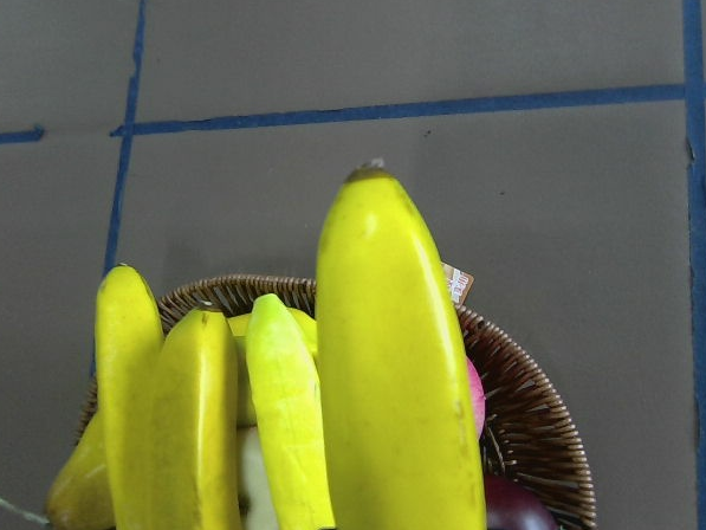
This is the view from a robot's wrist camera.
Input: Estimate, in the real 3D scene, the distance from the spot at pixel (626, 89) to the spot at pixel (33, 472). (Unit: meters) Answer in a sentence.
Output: The actual distance between the spot at pixel (626, 89) and the spot at pixel (33, 472) is close to 0.496 m.
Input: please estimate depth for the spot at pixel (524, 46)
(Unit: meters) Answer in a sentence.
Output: Relative to the camera, the spot at pixel (524, 46) sits at a depth of 0.356 m.
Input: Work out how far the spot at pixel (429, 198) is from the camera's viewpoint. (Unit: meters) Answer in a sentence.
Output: The spot at pixel (429, 198) has a depth from the camera of 0.359 m.
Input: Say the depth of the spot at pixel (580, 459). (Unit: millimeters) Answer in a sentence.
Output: From the viewpoint of this photo, the spot at pixel (580, 459) is 268 mm away.
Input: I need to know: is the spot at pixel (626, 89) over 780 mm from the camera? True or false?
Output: False.
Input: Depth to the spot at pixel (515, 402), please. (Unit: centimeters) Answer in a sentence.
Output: The spot at pixel (515, 402) appears at a camera distance of 29.7 cm.
